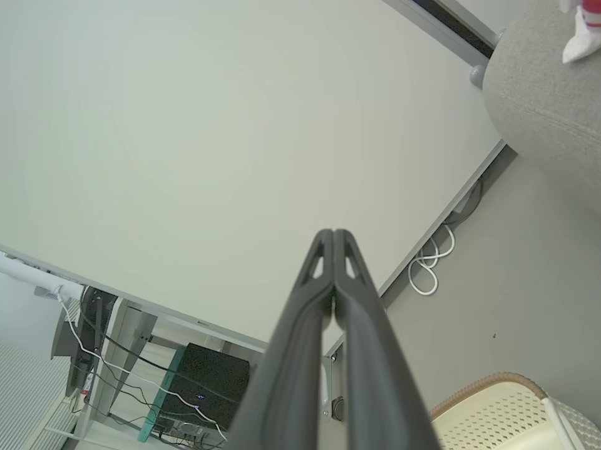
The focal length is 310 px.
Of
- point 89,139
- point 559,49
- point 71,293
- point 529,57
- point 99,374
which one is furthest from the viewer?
point 99,374

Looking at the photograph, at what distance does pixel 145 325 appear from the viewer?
1315 mm

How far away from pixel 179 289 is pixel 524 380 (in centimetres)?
87.2

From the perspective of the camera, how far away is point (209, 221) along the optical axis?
82.6 centimetres

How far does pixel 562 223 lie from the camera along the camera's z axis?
0.535m

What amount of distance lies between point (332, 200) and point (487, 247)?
0.396 m

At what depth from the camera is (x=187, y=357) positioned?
2.240 m

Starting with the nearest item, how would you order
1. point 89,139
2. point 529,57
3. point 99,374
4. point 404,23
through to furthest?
point 529,57, point 404,23, point 89,139, point 99,374

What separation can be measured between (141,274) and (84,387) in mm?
788

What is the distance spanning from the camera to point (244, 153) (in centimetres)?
73.2

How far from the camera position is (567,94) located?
231 mm

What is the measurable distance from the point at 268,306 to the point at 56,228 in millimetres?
600

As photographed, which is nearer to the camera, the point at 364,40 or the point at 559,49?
the point at 559,49

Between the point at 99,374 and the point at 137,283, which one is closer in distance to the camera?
the point at 137,283

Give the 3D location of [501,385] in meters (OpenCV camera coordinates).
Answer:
(0.269, 0.217, 0.379)

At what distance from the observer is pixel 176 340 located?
93.46 inches

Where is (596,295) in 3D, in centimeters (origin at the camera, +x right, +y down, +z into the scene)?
(47.6, 11.6, 43.1)

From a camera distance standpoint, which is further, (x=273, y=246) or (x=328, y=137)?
(x=273, y=246)

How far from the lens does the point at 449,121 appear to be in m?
0.669

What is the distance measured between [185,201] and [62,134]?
29.5cm

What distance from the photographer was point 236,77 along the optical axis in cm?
65.1

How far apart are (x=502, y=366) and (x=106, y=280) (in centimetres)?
102.9

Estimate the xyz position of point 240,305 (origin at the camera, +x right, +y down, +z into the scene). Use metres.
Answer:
(-0.185, 0.248, 0.971)
